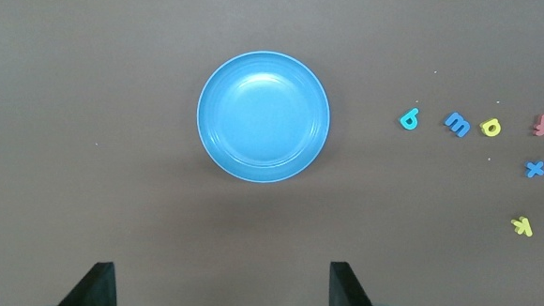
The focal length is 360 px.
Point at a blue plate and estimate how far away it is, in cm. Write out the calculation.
Pixel: (263, 117)
Edges: (197, 116), (330, 116)
Size in pixels = 330 - 197 = 133 px
Actual size ≈ 19.8 cm
Distance from the camera = focal length * actual size / size in pixels = 360 * 19.8 / 133 = 53.6 cm
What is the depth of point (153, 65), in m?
0.559
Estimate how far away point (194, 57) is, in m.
0.555
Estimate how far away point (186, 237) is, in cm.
60.5
